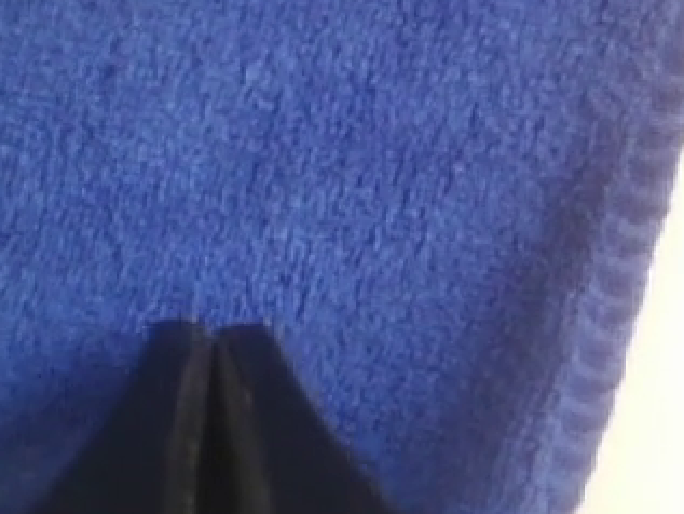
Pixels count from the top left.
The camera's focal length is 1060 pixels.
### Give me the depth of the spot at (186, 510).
3.3 inches

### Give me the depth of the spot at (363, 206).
5.0 inches

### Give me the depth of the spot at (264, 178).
4.8 inches

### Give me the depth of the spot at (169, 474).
3.4 inches

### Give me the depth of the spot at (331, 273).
5.0 inches

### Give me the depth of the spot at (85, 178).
4.7 inches

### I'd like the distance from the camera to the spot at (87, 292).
4.8 inches

